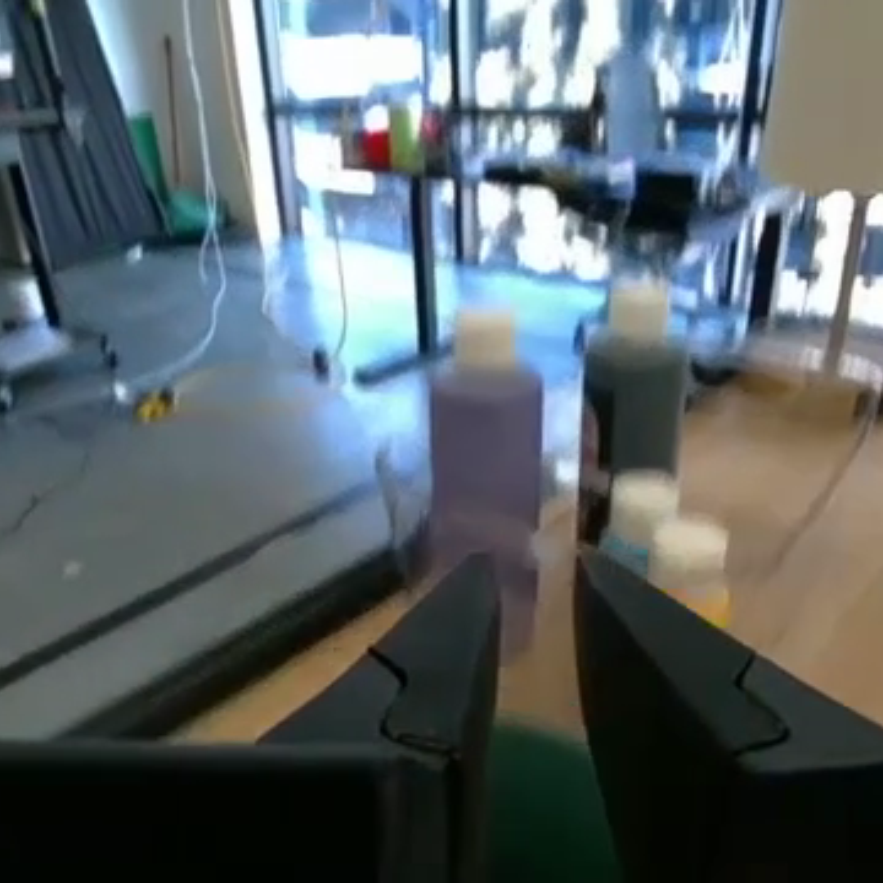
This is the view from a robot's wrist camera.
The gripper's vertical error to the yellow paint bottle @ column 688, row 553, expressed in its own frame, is 7.6 cm down.
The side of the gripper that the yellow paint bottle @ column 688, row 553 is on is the right.
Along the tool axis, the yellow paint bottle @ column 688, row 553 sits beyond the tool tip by 15.8 cm.
